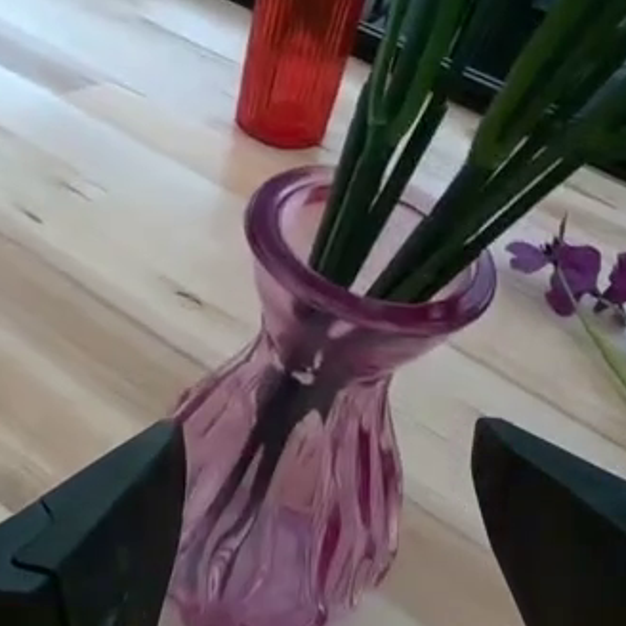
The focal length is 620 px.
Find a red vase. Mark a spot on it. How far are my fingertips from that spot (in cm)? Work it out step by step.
Where the fingertips would meet: pixel (335, 448), depth ≈ 10.9 cm
Red vase: pixel (279, 62), depth ≈ 30.9 cm
Ahead = object depth - fingertip depth = 30.9 - 10.9 = 20.0 cm
Right of the fingertips ≈ -0.9 cm
Down from the fingertips ≈ -16.0 cm
Distance = √(ahead² + right² + down²) = √(20.0² + (-0.9)² + (-16.0)²) = 25.6 cm
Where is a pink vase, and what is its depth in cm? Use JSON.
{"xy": [292, 499], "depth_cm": 11.7}
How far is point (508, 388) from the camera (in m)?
0.24
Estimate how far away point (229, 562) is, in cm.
12.7
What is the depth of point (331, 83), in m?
0.32
